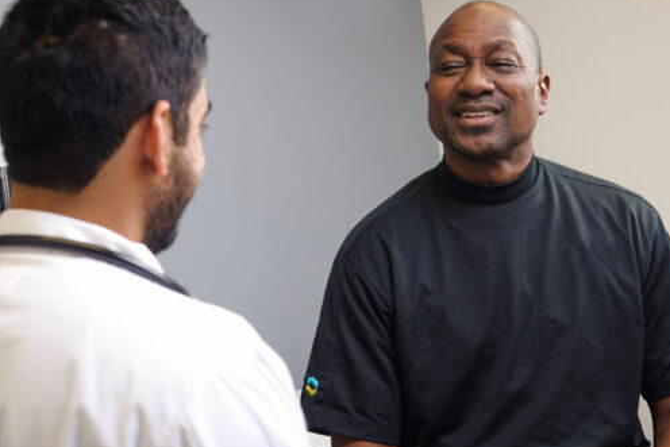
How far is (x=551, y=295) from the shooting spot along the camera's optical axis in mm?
1490

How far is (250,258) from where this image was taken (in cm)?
231

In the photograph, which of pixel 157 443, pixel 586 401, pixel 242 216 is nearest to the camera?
pixel 157 443

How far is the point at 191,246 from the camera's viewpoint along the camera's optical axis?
7.20ft

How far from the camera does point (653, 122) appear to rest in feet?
7.63

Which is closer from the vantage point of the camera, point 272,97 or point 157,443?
point 157,443

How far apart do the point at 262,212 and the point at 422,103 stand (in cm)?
69

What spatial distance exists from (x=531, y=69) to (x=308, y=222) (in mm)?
1014

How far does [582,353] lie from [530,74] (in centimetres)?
51

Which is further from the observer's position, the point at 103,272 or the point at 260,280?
the point at 260,280

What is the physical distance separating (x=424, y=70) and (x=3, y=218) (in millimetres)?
2029

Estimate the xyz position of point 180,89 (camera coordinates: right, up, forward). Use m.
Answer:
(-0.15, 0.13, 0.83)

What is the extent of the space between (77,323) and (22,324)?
0.05 meters

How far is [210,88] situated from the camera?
2.26 m

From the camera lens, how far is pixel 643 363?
1523 mm

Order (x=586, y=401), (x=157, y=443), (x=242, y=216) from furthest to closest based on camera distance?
(x=242, y=216) → (x=586, y=401) → (x=157, y=443)

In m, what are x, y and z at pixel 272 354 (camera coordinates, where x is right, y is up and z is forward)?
(-0.06, -0.12, 0.79)

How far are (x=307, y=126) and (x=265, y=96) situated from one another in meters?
0.16

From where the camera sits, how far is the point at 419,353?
4.83 ft

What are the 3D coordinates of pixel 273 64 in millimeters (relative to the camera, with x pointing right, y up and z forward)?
(-173, 447, 2374)

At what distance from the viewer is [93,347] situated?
69cm

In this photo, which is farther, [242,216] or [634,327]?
[242,216]

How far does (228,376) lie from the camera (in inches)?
28.3
